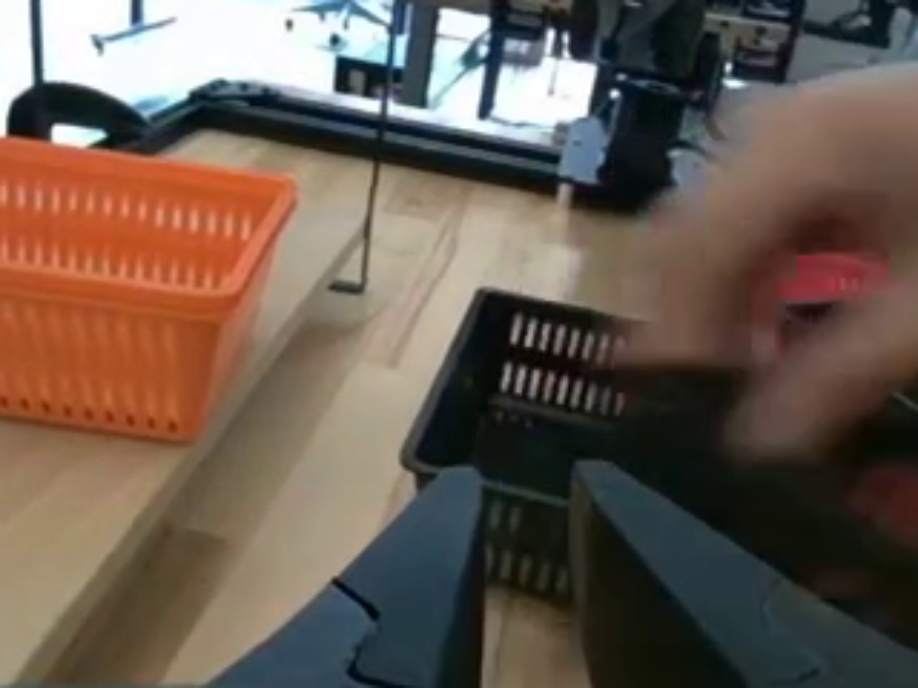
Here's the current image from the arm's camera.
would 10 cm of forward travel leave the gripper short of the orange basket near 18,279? yes
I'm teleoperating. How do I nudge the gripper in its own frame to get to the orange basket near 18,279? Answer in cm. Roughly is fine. 14 cm left, 2 cm down and 17 cm forward
